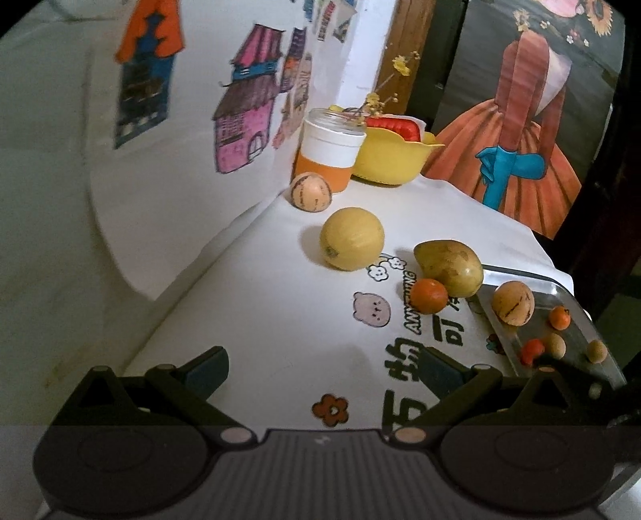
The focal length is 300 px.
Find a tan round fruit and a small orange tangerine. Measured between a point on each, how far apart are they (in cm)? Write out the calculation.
Tan round fruit: at (513, 302), depth ≈ 24.4 cm
Small orange tangerine: at (430, 295), depth ≈ 23.3 cm
Difference in the image plane ≈ 9.6 cm
Depth difference = 24.4 − 23.3 = 1.1 cm
Straight-line distance = √(difference in the image plane² + depth difference²) = √(9.6² + 1.1²) = 9.7 cm
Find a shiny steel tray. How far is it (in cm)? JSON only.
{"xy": [559, 290], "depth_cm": 32.0}
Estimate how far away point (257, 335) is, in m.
0.19
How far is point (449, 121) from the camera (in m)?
0.70
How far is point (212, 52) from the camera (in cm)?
11.8
